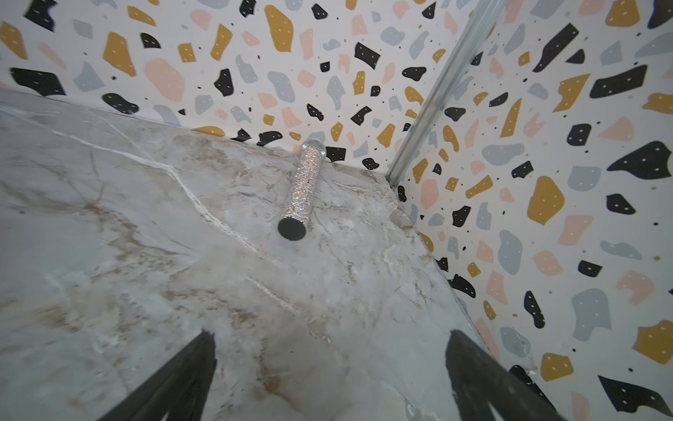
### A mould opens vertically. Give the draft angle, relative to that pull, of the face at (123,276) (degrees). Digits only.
90

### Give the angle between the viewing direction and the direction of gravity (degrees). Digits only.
54

